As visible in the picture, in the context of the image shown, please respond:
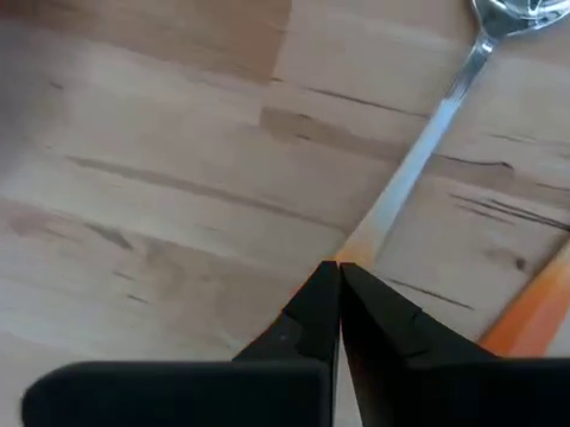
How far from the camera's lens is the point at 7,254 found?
0.133 metres

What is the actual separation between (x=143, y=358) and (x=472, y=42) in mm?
150

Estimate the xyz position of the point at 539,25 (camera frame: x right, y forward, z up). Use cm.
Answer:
(8.3, 11.9, 6.1)

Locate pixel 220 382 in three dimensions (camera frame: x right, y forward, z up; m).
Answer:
(-0.006, 0.034, -0.015)

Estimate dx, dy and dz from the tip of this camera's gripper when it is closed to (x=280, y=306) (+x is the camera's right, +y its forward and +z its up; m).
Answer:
(-0.018, 0.017, -0.012)

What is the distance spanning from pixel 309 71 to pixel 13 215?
0.362ft

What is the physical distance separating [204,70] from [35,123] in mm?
60

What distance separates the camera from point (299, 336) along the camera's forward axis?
2.49 inches

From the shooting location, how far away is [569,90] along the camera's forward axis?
0.389ft

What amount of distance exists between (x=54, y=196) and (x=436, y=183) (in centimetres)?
12.7

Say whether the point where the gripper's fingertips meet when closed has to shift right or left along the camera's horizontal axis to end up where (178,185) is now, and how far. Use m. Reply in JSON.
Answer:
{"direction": "left", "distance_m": 0.051}

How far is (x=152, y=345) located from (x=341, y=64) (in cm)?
11.2

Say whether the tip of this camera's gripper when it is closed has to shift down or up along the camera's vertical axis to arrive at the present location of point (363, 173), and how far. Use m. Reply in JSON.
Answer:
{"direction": "up", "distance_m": 0.032}

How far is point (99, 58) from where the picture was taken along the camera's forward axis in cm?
13.2

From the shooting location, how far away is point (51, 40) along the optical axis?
13.3cm

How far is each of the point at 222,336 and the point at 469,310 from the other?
0.081 metres

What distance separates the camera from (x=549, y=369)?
0.109 ft

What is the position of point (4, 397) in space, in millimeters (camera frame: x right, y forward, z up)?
(-94, 132, -62)

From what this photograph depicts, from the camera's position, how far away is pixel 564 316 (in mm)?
116

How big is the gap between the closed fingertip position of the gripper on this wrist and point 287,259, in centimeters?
2.3

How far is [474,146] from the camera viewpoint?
121 millimetres

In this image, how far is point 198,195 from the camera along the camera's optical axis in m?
0.128
